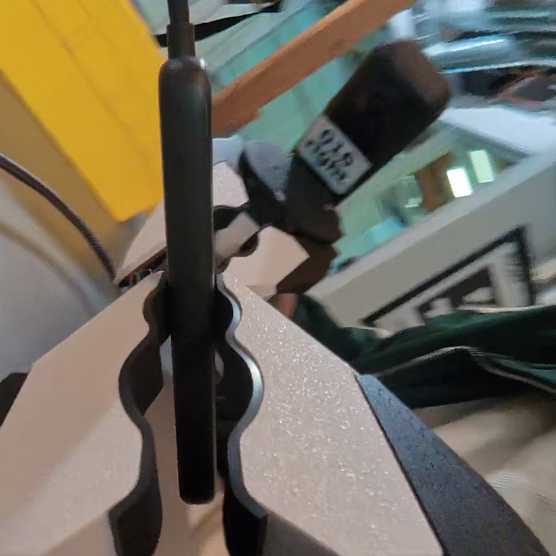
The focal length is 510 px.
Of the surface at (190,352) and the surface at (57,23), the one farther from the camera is the surface at (57,23).
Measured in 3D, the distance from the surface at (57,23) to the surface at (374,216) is 4659 mm.
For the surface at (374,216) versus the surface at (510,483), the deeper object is the surface at (374,216).
